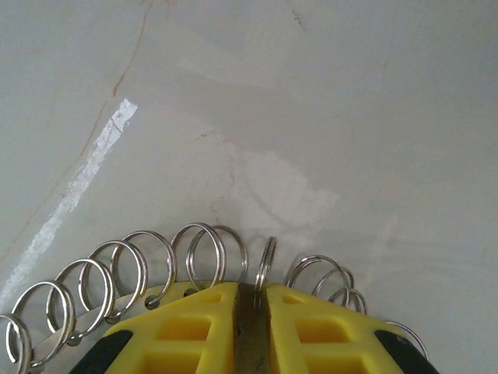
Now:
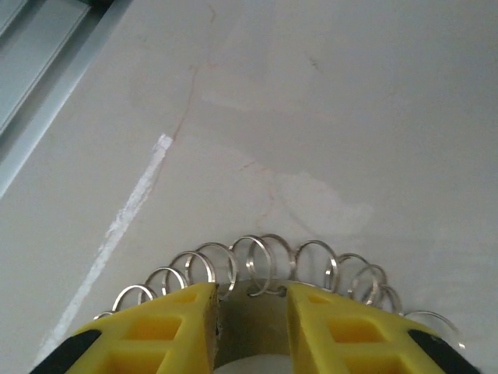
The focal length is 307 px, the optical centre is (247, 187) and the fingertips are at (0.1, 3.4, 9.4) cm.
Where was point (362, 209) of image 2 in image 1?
[332, 199]
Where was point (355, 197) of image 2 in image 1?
[327, 185]
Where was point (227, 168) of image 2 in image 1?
[180, 136]
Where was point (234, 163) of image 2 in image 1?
[190, 130]
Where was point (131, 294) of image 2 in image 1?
[40, 291]
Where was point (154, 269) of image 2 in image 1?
[72, 261]
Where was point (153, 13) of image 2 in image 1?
out of view
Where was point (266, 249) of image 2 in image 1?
[216, 243]
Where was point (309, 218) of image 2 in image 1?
[273, 205]
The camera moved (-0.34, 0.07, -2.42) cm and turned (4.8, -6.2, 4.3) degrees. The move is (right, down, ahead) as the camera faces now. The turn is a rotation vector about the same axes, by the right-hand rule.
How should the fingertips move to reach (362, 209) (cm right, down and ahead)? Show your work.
Match in image 1: (332, 199)
Lens distortion: small
With the camera's turn undone = (332, 199) rotated by (-4.8, 6.2, -4.3) degrees = (371, 218)
Shift in x = 371 - 362 = 9 px, too small to triangulate
Depth by eye ≈ 13.1 cm
Right of the camera = (x - centre x) · depth / focal length = (362 - 247) · 13.1 / 307 = 4.9 cm
Down from the camera = (y - centre y) · depth / focal length = (209 - 187) · 13.1 / 307 = 0.9 cm
Offset = (right, down, depth) - fingertips = (4.9, 0.9, 13.1) - (0.1, 3.4, 9.4) = (4.8, -2.5, 3.7) cm
Between the fingers? no
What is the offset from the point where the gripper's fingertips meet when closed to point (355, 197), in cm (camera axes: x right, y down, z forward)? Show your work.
Match in image 1: (327, 185)
Lens distortion: small
With the camera's turn undone = (327, 185) rotated by (-4.8, 6.2, -4.3) degrees = (364, 204)
Shift in x = 364 - 355 = 9 px, too small to triangulate
Depth by eye ≈ 13.2 cm
Right of the camera = (x - centre x) · depth / focal length = (355 - 247) · 13.2 / 307 = 4.6 cm
Down from the camera = (y - centre y) · depth / focal length = (197 - 187) · 13.2 / 307 = 0.4 cm
Offset = (right, down, depth) - fingertips = (4.6, 0.4, 13.2) - (0.1, 3.4, 9.4) = (4.5, -3.0, 3.8) cm
Between the fingers? no
